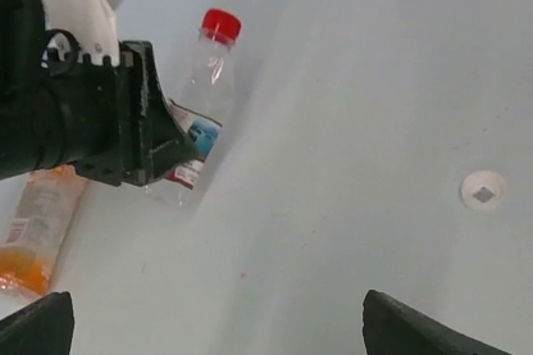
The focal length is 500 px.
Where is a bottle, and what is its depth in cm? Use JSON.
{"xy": [204, 105], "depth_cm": 47.9}
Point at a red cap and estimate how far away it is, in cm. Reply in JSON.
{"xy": [221, 24], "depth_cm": 43.2}
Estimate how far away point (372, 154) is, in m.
0.438
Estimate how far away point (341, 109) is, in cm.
47.3
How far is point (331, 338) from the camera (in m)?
0.380
